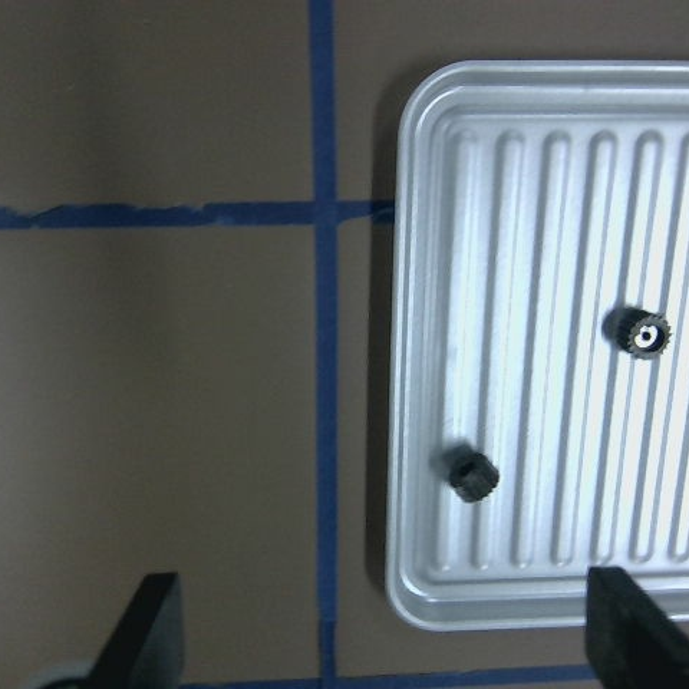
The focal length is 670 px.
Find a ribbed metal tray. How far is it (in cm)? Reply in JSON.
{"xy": [572, 193], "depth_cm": 29.0}
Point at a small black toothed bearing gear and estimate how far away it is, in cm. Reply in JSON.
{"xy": [645, 333], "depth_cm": 30.2}
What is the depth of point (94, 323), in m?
0.295
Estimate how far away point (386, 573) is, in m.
0.322
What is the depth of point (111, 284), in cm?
29.1
